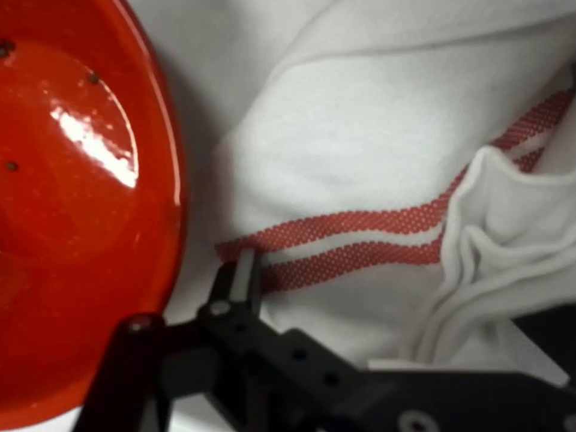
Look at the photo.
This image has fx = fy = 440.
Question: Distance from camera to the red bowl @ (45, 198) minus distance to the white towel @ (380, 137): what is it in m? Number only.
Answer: 0.055

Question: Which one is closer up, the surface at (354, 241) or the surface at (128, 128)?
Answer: surface at (354, 241)

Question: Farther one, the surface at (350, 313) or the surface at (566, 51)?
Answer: surface at (350, 313)

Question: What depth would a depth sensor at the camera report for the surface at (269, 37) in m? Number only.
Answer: 0.160

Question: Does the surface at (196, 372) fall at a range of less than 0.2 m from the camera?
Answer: yes

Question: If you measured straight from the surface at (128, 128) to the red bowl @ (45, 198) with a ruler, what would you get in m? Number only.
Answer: 0.049

